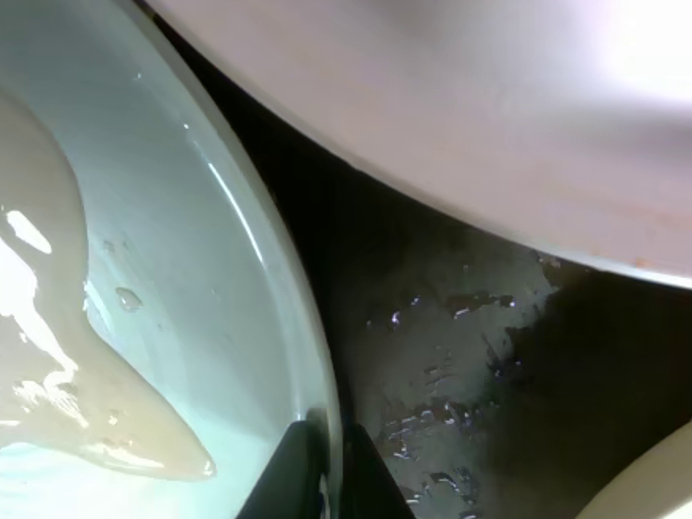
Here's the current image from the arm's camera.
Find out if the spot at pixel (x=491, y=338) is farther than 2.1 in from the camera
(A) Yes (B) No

A

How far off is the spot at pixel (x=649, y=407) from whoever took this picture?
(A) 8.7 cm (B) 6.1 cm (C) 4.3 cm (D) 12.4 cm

A

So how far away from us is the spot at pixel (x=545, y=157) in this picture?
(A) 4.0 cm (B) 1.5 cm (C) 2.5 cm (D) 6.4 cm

D

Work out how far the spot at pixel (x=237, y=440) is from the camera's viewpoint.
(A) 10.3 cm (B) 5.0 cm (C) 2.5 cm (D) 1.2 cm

A

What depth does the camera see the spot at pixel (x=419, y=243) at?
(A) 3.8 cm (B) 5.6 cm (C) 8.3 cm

C

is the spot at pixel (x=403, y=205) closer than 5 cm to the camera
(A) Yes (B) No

B

